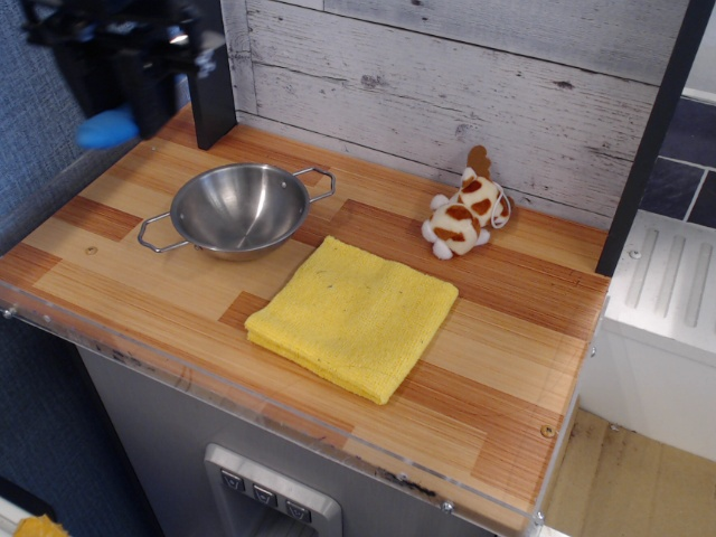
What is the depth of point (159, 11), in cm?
30.9
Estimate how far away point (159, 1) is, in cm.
31.6
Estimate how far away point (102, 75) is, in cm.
35.3
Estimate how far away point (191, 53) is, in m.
0.317
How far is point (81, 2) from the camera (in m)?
0.307
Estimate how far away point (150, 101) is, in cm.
33.2
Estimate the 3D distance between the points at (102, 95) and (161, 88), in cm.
3.4
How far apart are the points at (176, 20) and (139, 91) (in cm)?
4.3
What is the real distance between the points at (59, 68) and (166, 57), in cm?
5.9
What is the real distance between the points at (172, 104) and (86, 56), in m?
0.047
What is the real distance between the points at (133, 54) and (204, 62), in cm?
3.2
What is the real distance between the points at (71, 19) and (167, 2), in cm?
5.1
